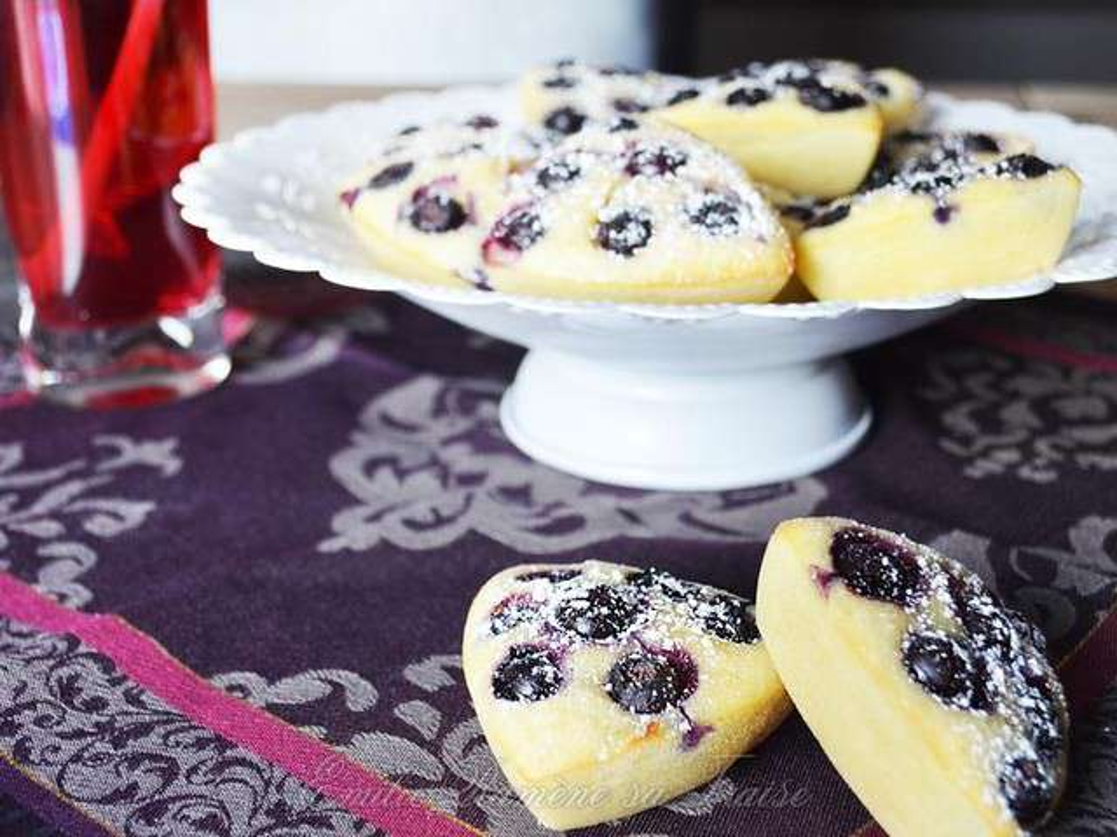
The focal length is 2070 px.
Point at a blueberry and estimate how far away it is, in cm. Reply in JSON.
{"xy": [877, 567], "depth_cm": 40.0}
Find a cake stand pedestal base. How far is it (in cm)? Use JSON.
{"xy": [683, 422], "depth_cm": 53.4}
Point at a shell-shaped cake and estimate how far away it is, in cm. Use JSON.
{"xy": [613, 687], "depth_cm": 39.6}
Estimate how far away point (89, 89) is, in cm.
55.9
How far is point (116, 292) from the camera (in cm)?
58.9
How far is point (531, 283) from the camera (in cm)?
50.2
